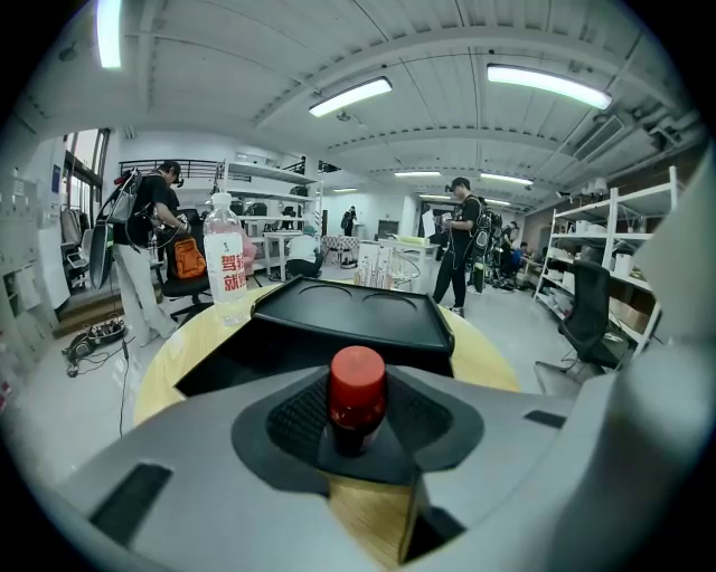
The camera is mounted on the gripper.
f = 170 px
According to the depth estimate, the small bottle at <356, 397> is 3in from the camera.
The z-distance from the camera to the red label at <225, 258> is 9in.
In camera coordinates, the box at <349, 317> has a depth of 8in.
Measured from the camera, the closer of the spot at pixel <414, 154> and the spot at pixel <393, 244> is the spot at pixel <393, 244>.
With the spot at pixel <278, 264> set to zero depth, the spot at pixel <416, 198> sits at 68in.
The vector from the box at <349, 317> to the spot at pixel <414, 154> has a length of 185in.
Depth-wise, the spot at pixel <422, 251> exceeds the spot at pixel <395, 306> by 57in.
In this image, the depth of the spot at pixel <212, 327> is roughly 10in.
